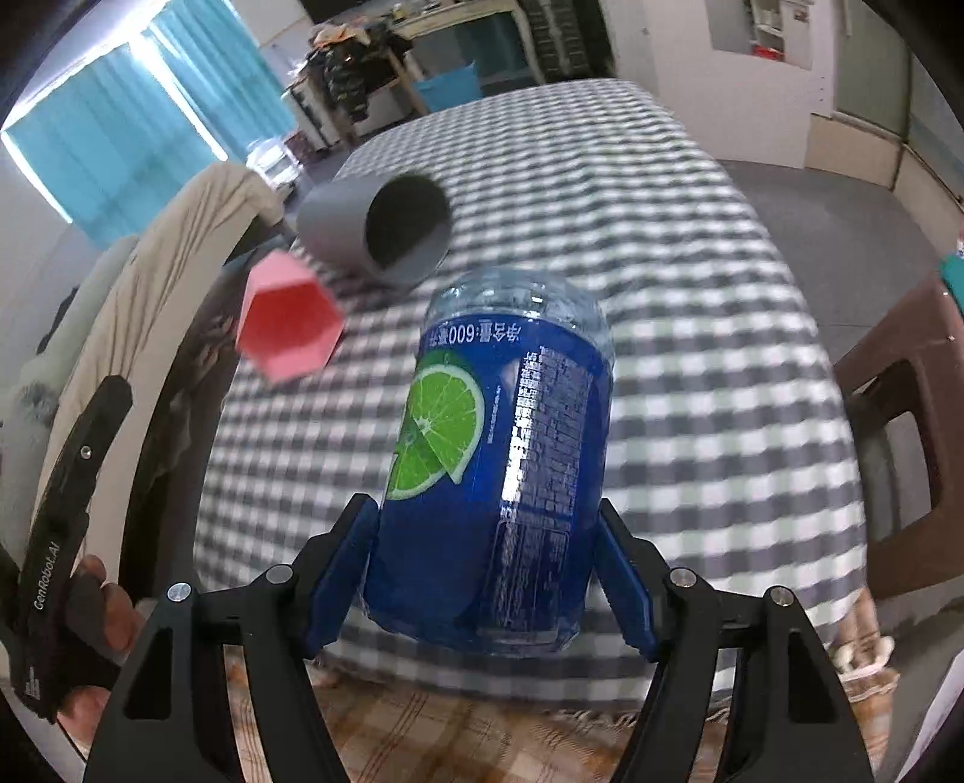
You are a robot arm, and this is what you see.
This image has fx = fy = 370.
Suppose a sound pulse were emitted from the camera. Which would it hit sooner, the grey cup @ (379, 229) or the blue lime-label bottle @ (500, 458)? Format: JSON
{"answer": "the blue lime-label bottle"}
If you index the photo as a matrix with rows counted from the top, does the pink faceted cup @ (289, 325) sit in a later row than the blue lime-label bottle @ (500, 458)? Format: JSON
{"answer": "no"}
Suppose the picture is reflected across a vertical line. Would the blue lime-label bottle @ (500, 458) then sit to the right or left of the pink faceted cup @ (289, 325)? Format: JSON
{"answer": "left"}
Suppose both were swapped for identical balls at the same spots. Which ball would appear larger, the pink faceted cup @ (289, 325) or the blue lime-label bottle @ (500, 458)? Format: JSON
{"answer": "the blue lime-label bottle"}
If the image is covered over from the bottom upward, is the pink faceted cup @ (289, 325) hidden before the blue lime-label bottle @ (500, 458)? Format: JSON
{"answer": "no"}
Split the photo with one vertical cut so the blue lime-label bottle @ (500, 458) and the pink faceted cup @ (289, 325) land in different parts: is the pink faceted cup @ (289, 325) in the left or right part? Format: JSON
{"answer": "left"}
